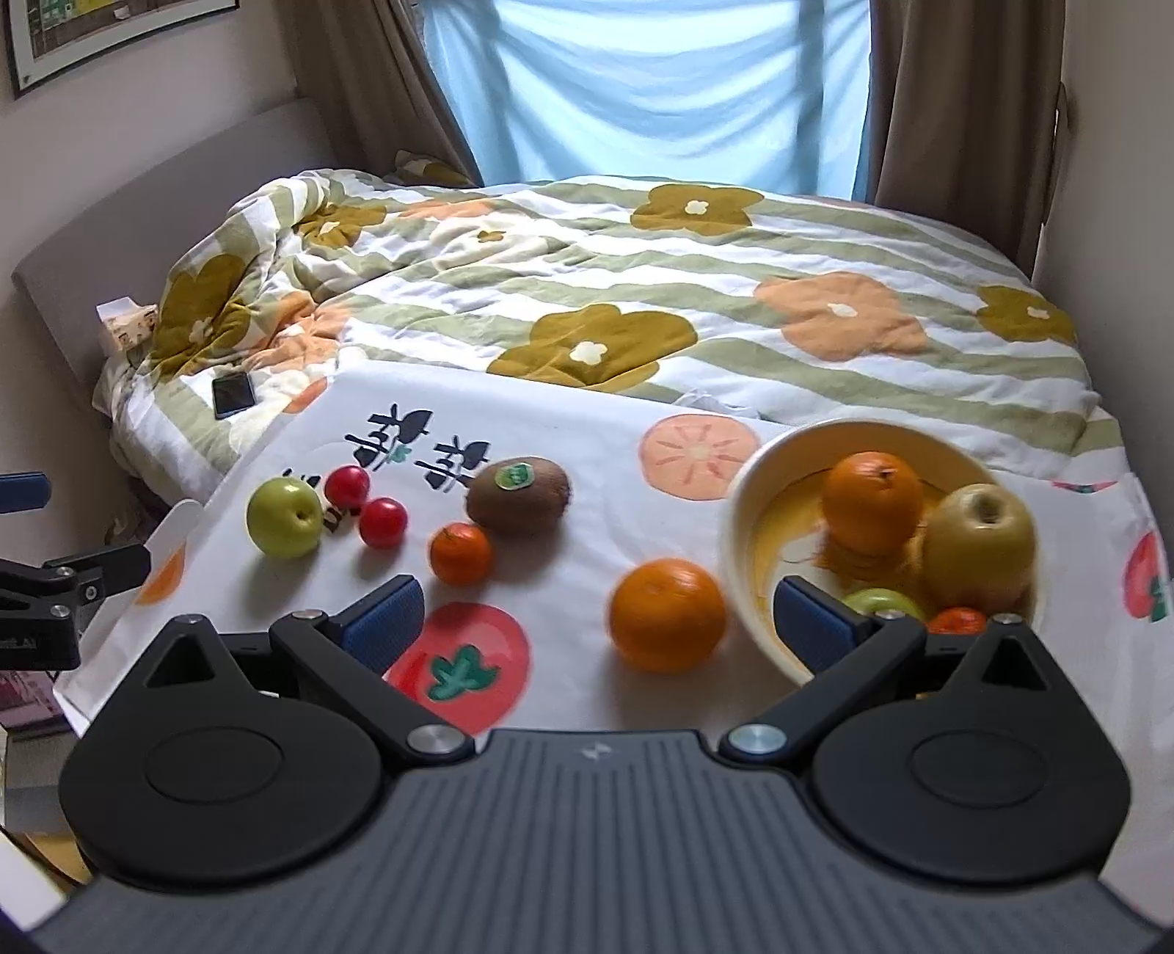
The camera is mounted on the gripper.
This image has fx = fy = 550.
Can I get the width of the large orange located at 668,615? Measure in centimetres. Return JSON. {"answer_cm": 5.7}
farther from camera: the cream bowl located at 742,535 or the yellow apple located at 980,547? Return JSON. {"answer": "cream bowl"}
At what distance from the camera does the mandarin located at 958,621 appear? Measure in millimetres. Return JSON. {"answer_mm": 215}
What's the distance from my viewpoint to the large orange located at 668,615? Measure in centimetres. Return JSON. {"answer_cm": 23.7}
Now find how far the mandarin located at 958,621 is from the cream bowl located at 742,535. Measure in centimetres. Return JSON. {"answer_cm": 12.7}
